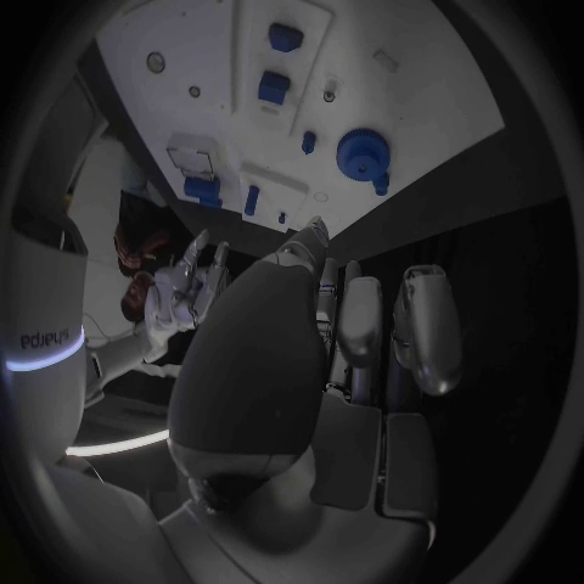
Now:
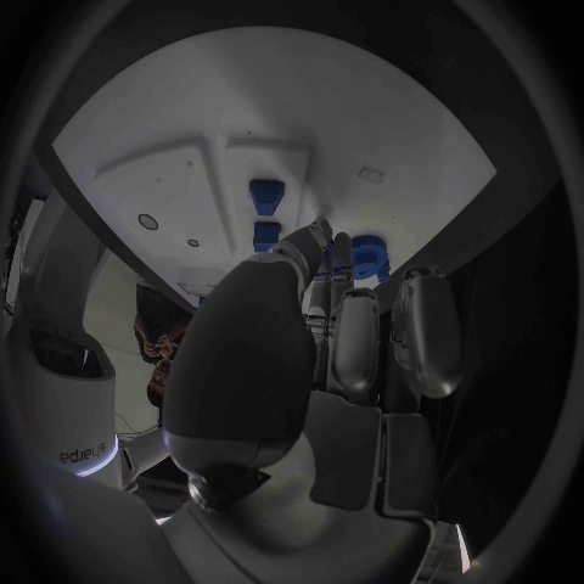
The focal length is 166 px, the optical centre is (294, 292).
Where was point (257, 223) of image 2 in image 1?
[266, 72]
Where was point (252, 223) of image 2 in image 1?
[261, 71]
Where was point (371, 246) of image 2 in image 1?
[375, 140]
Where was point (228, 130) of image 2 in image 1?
out of view
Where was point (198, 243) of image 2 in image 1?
[200, 93]
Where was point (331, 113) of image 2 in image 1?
out of view
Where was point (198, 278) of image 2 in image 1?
[190, 143]
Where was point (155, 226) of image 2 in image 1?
[161, 68]
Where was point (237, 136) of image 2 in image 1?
out of view
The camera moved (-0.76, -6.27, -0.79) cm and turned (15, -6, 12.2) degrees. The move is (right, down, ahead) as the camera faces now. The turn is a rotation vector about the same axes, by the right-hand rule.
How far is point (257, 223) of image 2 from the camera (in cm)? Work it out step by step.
Match in image 1: (266, 72)
Lens distortion: too large to triangulate
Depth by eye: about 13.4 cm
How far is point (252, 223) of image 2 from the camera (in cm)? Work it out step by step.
Match in image 1: (261, 71)
Lens distortion: too large to triangulate
Depth by eye: about 13.5 cm
